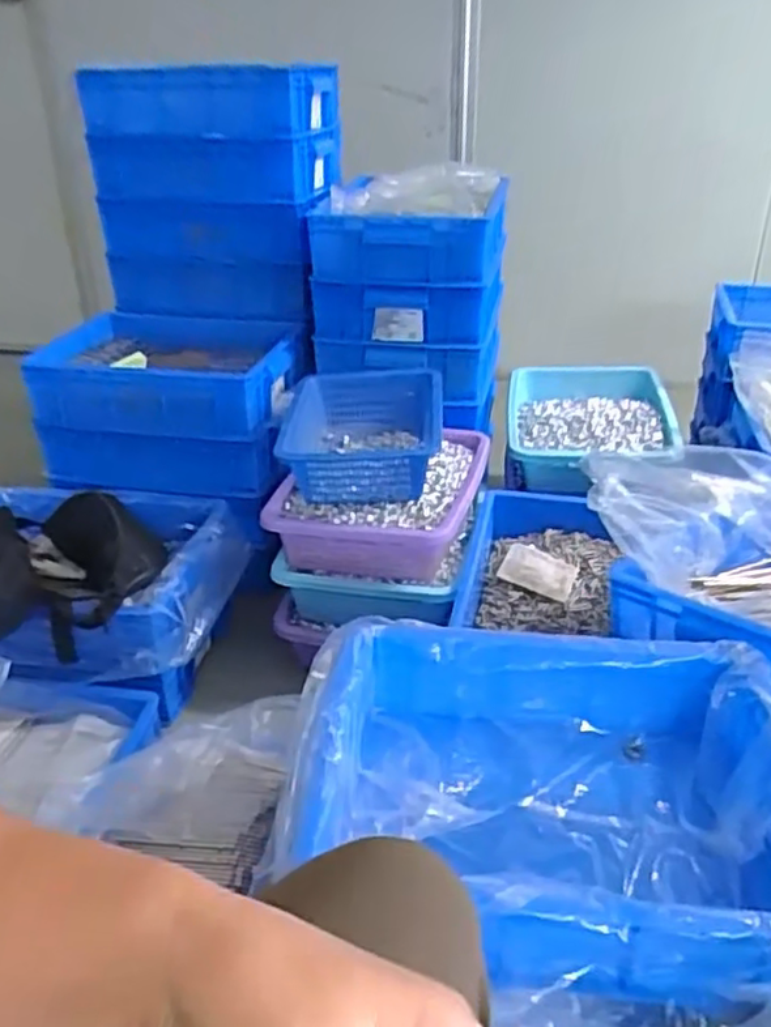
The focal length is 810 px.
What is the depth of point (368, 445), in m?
1.228
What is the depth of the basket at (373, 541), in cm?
129.5
